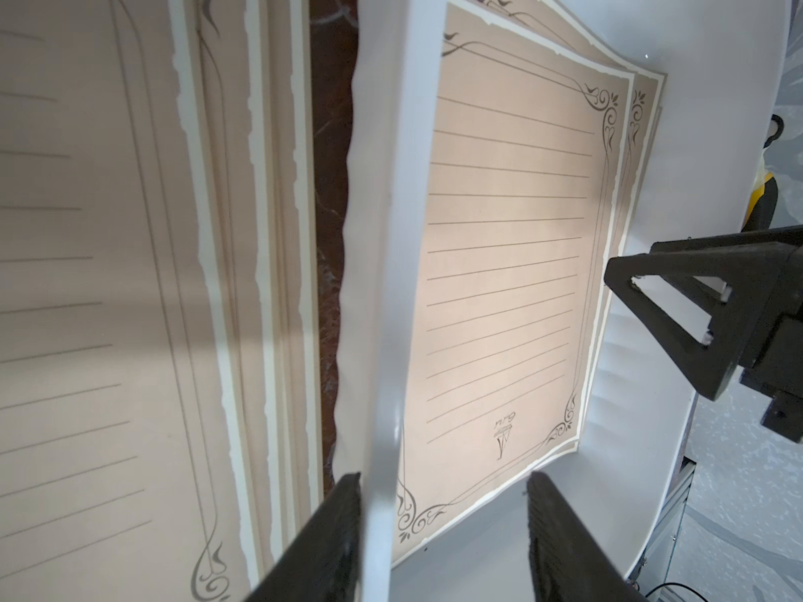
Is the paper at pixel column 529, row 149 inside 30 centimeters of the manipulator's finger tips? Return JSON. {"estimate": true}
